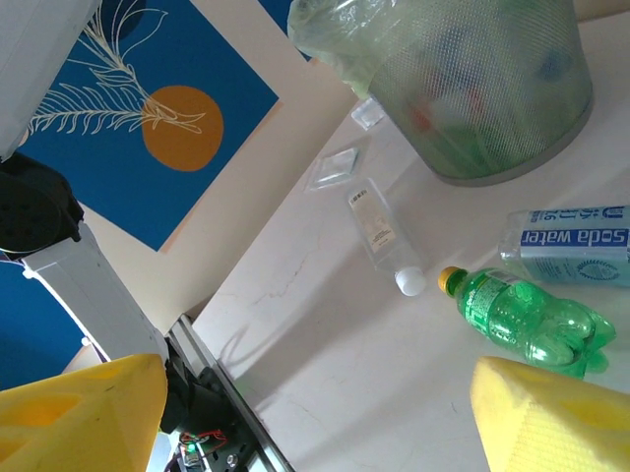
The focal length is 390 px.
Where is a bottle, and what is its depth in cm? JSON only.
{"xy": [558, 334], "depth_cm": 27.9}
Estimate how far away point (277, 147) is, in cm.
85.9
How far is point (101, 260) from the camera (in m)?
0.402
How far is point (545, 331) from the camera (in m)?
0.286
